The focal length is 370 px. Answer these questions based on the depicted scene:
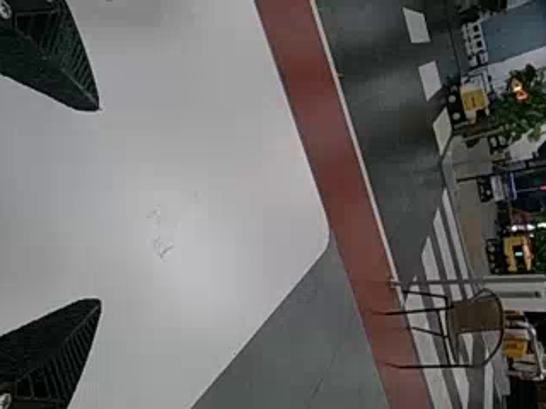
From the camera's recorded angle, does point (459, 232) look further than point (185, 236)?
Yes

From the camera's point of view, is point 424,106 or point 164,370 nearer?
point 164,370

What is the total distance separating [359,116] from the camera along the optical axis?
11.030 feet

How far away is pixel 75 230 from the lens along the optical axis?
0.893 ft

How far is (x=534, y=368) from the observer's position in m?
7.103

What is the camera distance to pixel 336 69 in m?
3.105

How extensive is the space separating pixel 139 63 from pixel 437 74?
329.11 inches

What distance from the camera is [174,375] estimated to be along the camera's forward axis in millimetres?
323

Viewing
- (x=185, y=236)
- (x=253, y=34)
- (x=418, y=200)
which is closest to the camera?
(x=185, y=236)

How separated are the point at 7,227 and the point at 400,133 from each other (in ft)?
15.156

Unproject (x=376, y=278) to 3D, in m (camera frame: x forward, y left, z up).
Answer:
(3.072, -0.831, -0.603)

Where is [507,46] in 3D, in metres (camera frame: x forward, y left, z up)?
(9.573, -5.828, 3.942)

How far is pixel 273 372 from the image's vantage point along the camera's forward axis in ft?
5.789

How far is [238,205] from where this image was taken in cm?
43.5

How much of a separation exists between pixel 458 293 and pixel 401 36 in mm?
3760

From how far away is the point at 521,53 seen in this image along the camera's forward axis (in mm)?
9472

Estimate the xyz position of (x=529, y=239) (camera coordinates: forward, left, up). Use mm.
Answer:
(8998, -5959, -815)

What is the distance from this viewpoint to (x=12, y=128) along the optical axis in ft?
0.811

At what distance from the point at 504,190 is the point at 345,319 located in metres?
7.545

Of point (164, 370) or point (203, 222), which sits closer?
point (164, 370)

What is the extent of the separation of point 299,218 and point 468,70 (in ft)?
37.082

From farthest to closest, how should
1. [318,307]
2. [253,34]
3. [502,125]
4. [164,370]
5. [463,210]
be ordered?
[502,125] > [463,210] > [318,307] > [253,34] > [164,370]

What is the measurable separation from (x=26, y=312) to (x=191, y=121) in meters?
0.241
